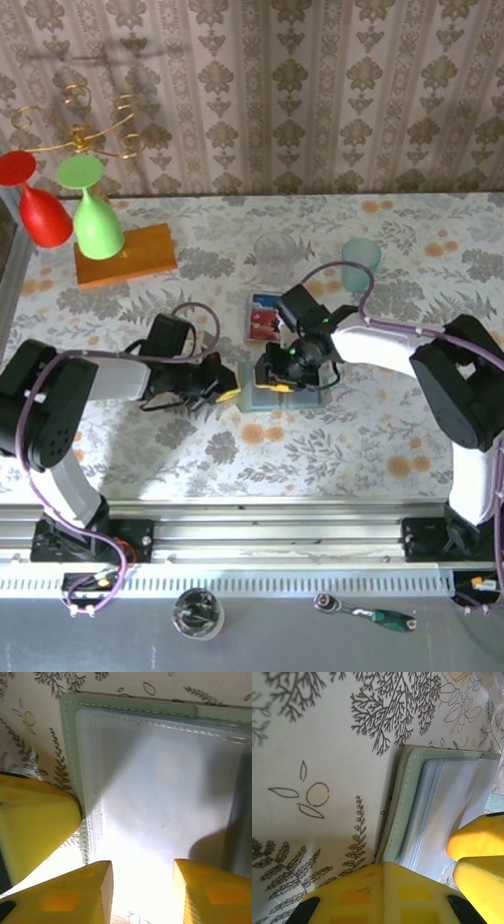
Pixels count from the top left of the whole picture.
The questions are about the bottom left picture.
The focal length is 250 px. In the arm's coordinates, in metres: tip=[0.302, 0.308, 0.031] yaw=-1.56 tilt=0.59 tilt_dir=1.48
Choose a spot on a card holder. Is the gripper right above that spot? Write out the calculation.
Card holder: pixel (191, 782)
Going straight down, the gripper lands at: (161, 852)
Offset right in the image ≈ 0.012 m
Offset up in the image ≈ 0.035 m
Image right, in the arm's axes = (cos(yaw), sin(yaw)) = (cos(-1.56), sin(-1.56)) = (0.011, -1.000)
Image up, in the arm's axes = (-sin(yaw), cos(yaw)) = (1.000, 0.011)
Move = offset right × image right + offset up × image up = 0.012 × (0.011, -1.000) + 0.035 × (1.000, 0.011) = (0.035, -0.012) m
Target = tip + move = (0.302, 0.308) + (0.035, -0.012) = (0.337, 0.296) m
Distance to move = √(0.035² + (-0.012)²) = 0.037 m
Lined up (within 0.02 m)? 0.037 ≥ 0.02, so no
